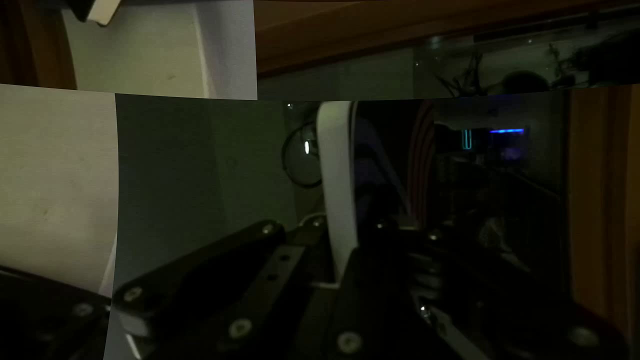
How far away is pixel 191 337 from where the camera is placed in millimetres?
81

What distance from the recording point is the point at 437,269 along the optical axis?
4.48 inches

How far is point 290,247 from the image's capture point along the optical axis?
0.117 m

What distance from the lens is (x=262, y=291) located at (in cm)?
9.7

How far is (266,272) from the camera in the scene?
0.347 feet

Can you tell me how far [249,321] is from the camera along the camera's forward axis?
0.287 ft

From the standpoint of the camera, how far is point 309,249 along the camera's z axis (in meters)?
0.116

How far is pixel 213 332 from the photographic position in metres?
0.083
